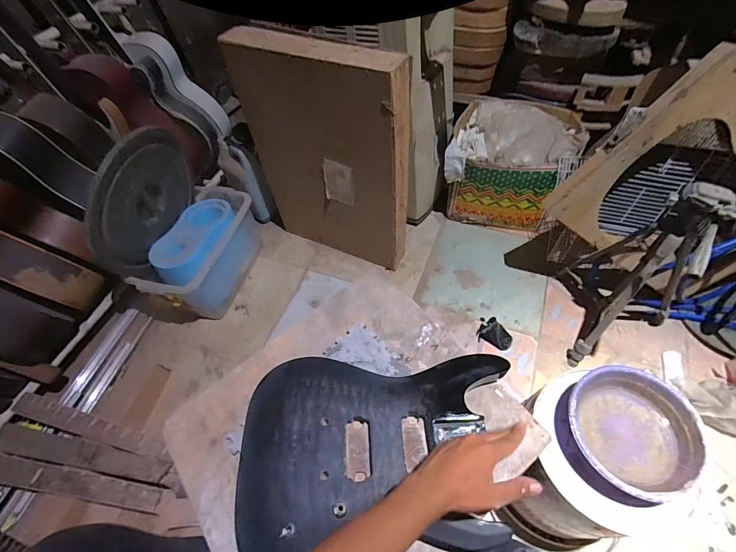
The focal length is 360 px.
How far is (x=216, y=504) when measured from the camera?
55.6 cm

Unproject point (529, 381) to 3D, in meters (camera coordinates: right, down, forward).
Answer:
(0.460, 0.301, 1.018)

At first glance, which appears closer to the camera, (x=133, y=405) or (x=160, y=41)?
(x=133, y=405)

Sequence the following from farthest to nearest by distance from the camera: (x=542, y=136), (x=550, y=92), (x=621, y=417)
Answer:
(x=550, y=92), (x=542, y=136), (x=621, y=417)

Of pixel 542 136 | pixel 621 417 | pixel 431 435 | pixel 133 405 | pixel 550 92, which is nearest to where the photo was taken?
pixel 431 435

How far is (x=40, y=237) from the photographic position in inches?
39.14

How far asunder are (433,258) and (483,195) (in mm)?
268

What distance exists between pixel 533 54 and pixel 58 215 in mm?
1533

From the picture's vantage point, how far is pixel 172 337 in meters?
1.17

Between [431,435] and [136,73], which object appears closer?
[431,435]

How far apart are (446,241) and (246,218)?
0.72 metres

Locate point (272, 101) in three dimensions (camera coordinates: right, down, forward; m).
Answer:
(-0.251, -0.462, 0.940)

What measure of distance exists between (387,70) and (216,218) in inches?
29.86

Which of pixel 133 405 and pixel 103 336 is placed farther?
pixel 103 336

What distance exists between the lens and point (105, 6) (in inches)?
45.30

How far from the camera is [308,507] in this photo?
48.1cm

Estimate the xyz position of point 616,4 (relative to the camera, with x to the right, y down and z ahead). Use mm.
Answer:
(723, -792, 1038)

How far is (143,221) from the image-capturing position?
1038 mm

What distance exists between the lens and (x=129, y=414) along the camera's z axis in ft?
3.24

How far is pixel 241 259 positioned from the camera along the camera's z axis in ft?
4.07

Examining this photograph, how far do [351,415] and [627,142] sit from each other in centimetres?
84.7

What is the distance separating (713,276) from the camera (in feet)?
3.33

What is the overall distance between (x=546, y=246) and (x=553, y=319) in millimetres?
253
